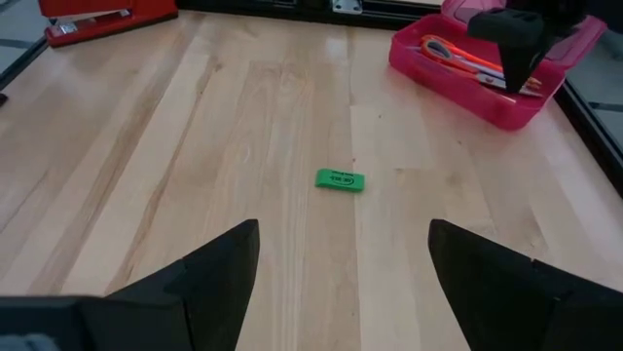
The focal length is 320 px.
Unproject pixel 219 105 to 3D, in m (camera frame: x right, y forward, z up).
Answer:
(-0.114, 0.384, 0.087)

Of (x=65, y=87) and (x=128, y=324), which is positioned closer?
(x=128, y=324)

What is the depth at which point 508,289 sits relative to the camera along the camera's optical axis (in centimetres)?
6.8

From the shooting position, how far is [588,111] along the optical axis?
0.407 metres

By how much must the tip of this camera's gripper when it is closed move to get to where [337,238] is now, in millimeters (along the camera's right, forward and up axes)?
(12, 179, -37)

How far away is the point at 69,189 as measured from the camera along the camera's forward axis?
296 mm

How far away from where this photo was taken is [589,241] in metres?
0.308

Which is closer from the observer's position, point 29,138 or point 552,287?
point 552,287

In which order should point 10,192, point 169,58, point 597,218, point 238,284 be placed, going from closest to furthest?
1. point 238,284
2. point 10,192
3. point 597,218
4. point 169,58

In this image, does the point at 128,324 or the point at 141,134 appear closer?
the point at 128,324

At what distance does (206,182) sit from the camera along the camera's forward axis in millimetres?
314

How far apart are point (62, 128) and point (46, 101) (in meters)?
0.056

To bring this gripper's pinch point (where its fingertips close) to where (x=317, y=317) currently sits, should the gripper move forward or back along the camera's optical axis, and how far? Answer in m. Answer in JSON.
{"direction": "forward", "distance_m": 0.136}

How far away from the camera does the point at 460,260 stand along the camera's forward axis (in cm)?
8.6

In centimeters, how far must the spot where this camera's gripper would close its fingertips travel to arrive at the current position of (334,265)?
17.3

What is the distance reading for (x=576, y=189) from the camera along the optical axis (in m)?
0.348

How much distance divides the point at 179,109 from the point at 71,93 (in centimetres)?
13.5

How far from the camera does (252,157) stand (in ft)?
1.112

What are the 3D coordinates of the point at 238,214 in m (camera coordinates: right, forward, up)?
(-0.070, 0.296, -0.035)

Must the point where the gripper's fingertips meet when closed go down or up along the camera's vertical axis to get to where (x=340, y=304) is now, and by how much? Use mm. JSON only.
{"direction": "down", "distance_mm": 84}

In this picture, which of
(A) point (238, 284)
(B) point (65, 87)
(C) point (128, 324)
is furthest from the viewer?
(B) point (65, 87)

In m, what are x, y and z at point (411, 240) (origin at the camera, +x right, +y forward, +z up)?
(0.092, 0.293, -0.059)

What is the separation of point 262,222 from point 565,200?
0.323m

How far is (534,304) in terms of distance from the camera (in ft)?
0.202

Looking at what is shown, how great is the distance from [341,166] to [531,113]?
24.6cm

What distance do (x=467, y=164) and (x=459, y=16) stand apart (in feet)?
0.954

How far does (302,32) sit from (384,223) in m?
0.354
